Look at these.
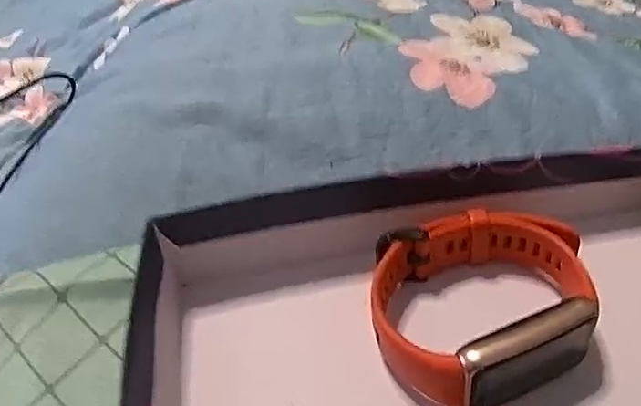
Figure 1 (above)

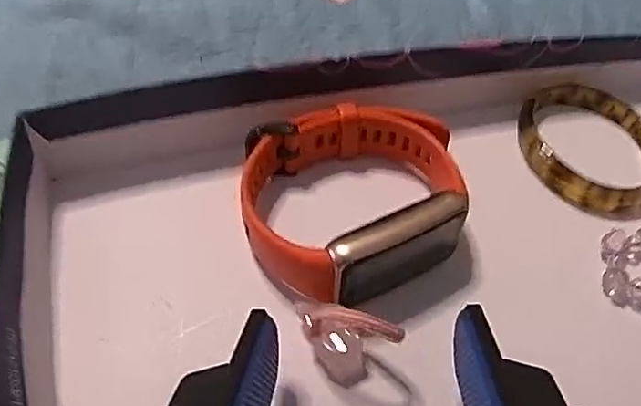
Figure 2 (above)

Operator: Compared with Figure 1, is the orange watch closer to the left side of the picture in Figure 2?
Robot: yes
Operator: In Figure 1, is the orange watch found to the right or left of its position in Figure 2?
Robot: right
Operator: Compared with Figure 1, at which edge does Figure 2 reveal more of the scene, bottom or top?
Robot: bottom
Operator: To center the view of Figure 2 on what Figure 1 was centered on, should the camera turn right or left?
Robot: left
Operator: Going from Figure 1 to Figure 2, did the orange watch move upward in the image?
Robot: yes
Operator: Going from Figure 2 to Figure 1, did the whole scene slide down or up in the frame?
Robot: down
